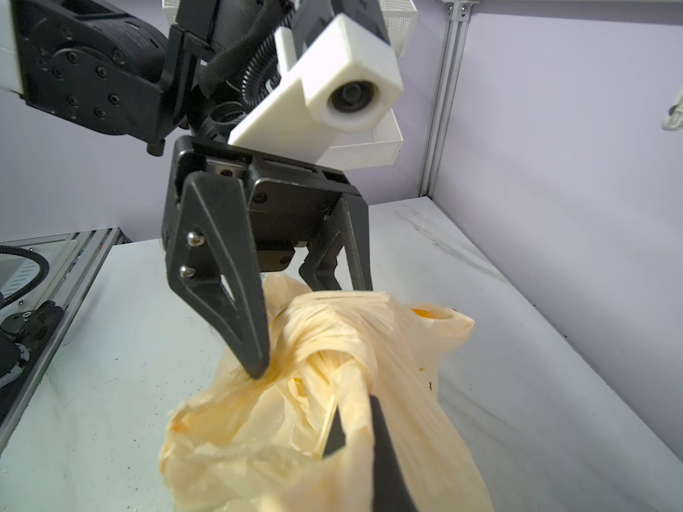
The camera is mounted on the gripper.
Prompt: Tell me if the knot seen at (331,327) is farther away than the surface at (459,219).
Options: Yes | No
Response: No

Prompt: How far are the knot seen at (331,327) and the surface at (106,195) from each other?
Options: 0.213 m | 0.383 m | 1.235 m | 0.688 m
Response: 0.688 m

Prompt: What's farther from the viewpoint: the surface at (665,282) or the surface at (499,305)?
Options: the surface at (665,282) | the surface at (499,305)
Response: the surface at (499,305)

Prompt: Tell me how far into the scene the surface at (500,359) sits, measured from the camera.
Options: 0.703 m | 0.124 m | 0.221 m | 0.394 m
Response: 0.394 m

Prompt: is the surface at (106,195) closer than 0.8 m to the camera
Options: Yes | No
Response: Yes

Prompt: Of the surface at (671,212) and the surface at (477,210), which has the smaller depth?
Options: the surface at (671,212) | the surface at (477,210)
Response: the surface at (671,212)

